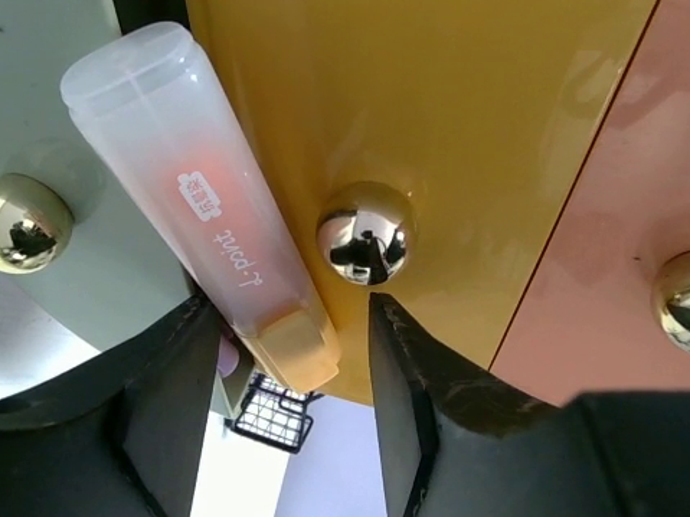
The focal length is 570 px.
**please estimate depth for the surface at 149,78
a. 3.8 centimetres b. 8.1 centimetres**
b. 8.1 centimetres

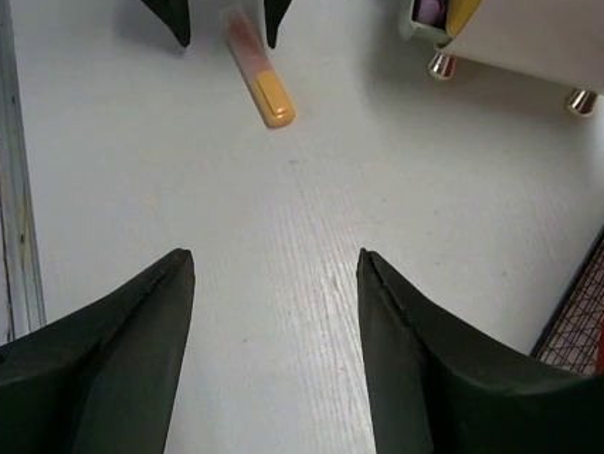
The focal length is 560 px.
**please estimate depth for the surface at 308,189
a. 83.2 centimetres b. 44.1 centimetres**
b. 44.1 centimetres

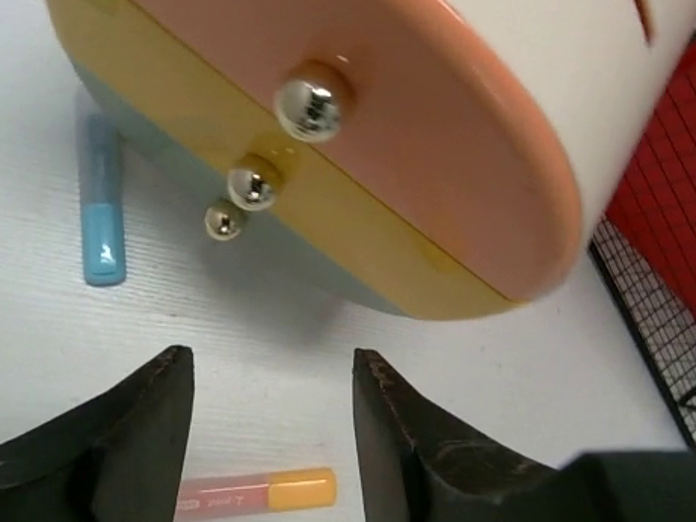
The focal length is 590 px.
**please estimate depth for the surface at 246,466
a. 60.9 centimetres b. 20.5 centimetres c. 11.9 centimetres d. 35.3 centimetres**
d. 35.3 centimetres

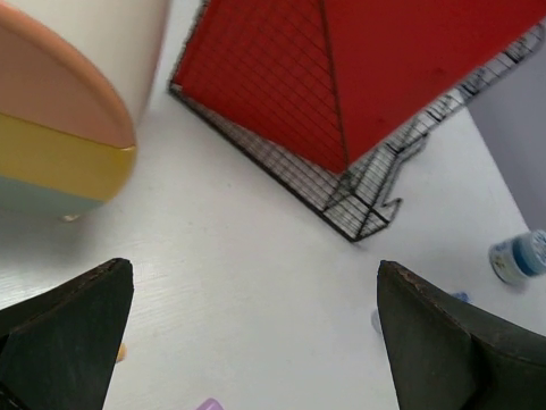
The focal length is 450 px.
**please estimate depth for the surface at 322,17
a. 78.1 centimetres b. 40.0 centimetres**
b. 40.0 centimetres

